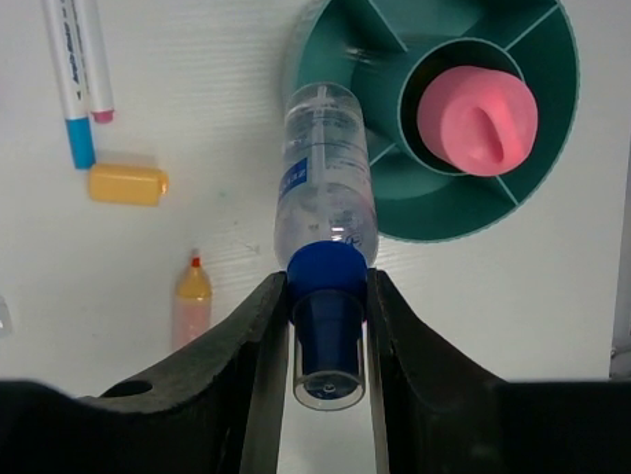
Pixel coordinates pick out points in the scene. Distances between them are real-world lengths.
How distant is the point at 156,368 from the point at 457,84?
16.3 cm

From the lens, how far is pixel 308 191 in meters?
0.162

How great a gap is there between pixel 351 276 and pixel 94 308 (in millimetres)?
276

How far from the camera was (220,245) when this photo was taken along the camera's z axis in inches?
14.48

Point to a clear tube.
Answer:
(325,180)

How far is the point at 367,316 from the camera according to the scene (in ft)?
0.432

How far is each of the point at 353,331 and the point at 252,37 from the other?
240 mm

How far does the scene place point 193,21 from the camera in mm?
313

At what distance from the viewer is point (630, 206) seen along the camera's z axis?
41.9 cm

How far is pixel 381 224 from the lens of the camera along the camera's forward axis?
0.981ft

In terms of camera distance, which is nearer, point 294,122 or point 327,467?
point 294,122

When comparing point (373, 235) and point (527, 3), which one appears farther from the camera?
point (527, 3)

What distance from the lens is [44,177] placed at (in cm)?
33.3

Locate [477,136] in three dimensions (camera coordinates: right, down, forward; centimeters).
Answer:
(6.3, -3.9, 20.6)

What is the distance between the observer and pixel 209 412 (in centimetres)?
6.8

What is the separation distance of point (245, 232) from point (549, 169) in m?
0.194

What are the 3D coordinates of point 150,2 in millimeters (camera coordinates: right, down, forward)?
(-93, -133, 306)

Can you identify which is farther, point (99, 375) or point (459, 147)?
point (99, 375)
